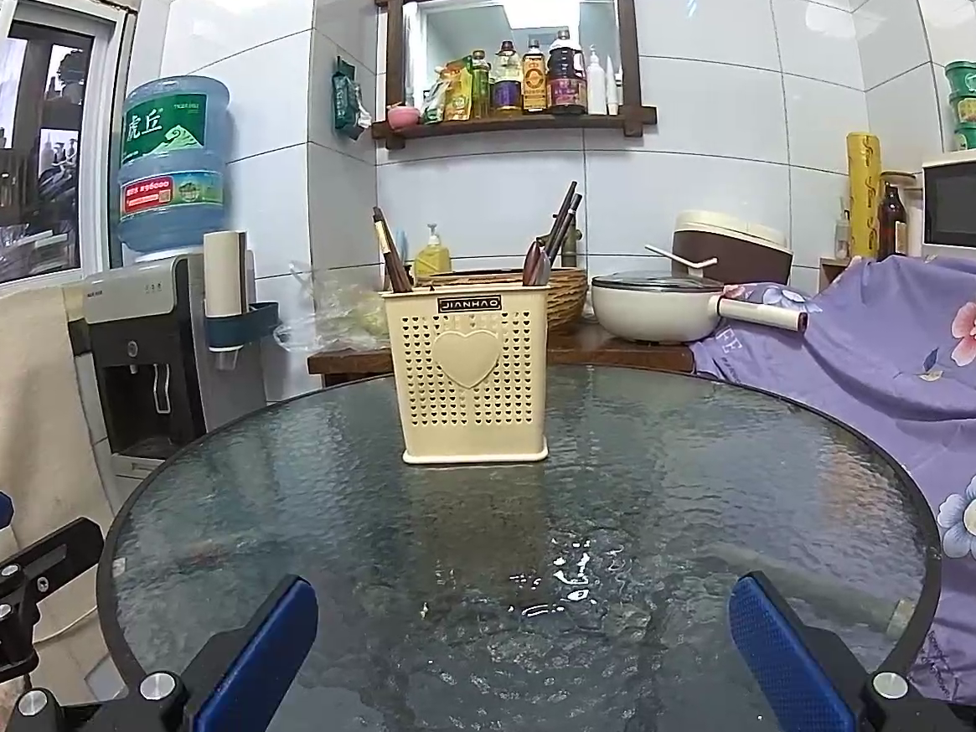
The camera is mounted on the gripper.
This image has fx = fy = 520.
Compare the depth of the purple floral cloth and the cream two-compartment utensil holder; which is closer to the camera?
Options: the purple floral cloth | the cream two-compartment utensil holder
the cream two-compartment utensil holder
Is the cream two-compartment utensil holder's width under 0.07 meters?
Options: No | Yes
No
